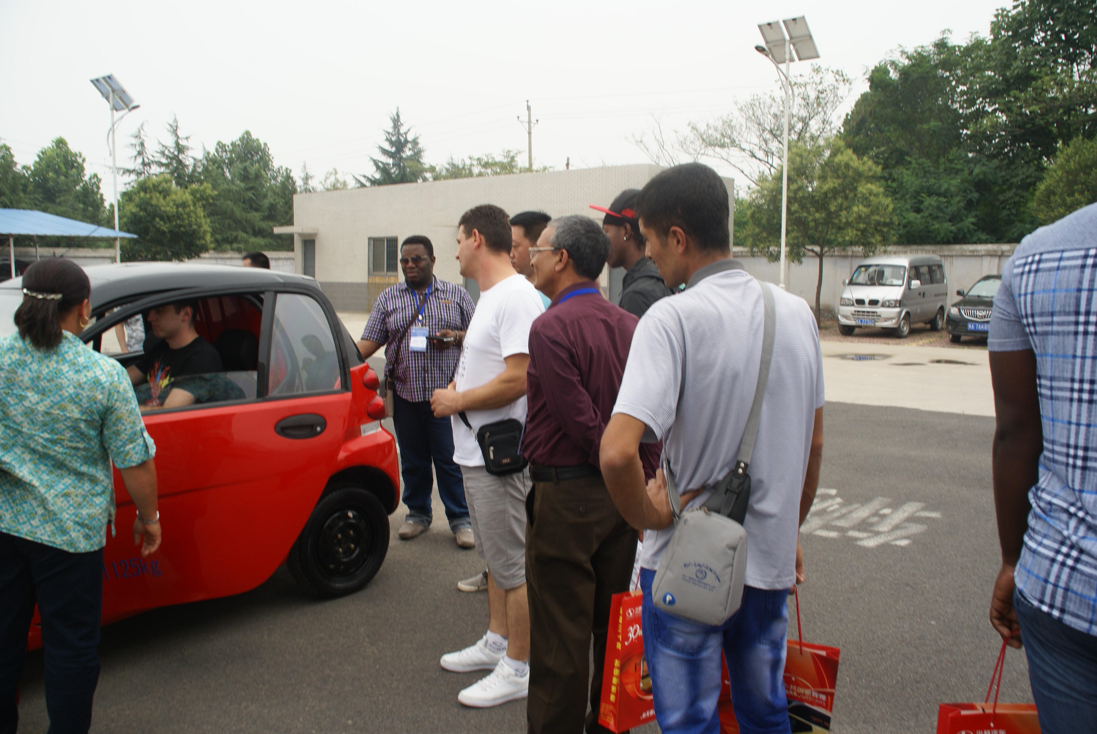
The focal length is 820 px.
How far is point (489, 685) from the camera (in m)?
2.821
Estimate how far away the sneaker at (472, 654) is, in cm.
309.3
